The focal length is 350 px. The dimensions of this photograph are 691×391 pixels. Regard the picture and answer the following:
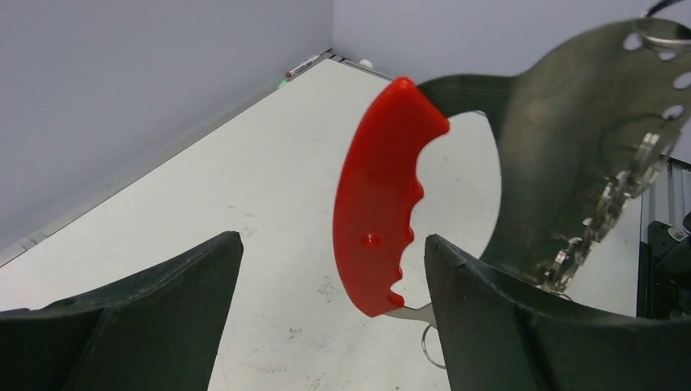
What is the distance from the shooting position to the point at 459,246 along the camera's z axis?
505mm

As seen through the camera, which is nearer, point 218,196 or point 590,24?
point 218,196

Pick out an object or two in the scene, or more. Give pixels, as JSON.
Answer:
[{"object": "red keyring", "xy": [379, 220]}]

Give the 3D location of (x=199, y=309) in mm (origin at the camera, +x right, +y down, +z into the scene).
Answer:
(-44, 34, 107)

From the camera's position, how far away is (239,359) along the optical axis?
0.38 meters

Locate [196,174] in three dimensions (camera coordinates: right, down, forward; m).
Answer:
(-0.236, -0.041, 0.565)

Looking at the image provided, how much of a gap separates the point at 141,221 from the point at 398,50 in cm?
65.8

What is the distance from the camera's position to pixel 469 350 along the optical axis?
3.65 inches

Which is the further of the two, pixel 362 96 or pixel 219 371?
pixel 362 96

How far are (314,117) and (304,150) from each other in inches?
3.97

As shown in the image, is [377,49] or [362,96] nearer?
[362,96]

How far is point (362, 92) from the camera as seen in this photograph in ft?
2.51

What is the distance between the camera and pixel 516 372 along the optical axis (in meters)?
0.07

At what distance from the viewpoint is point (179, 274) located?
95mm

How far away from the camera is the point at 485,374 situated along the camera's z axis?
8.2cm

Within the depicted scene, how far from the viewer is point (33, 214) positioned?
1.586 ft

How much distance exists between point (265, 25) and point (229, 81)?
0.14 m

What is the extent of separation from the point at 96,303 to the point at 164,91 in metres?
0.59
